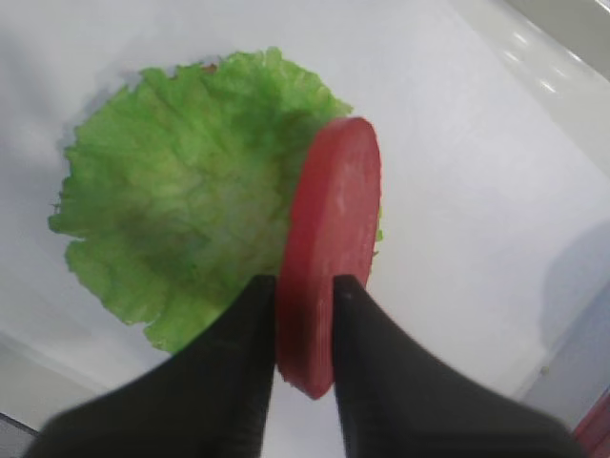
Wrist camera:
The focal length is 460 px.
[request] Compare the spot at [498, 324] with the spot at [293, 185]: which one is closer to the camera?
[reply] the spot at [293, 185]
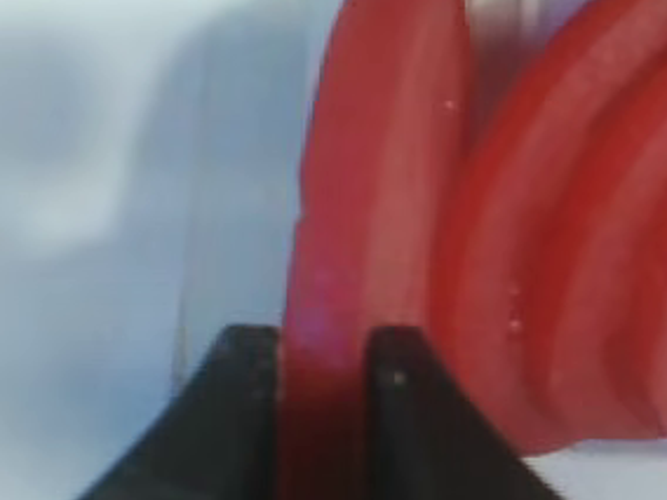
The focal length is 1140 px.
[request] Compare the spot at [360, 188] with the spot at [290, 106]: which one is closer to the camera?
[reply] the spot at [360, 188]
